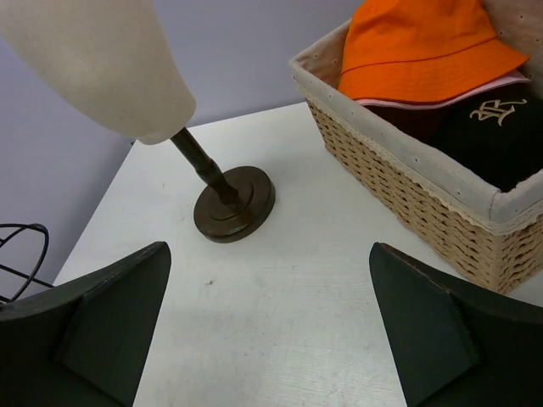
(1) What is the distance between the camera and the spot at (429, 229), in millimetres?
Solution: approximately 378 mm
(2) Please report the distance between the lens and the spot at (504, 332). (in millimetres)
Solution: approximately 62 mm
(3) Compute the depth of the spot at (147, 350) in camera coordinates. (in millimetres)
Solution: approximately 124 mm
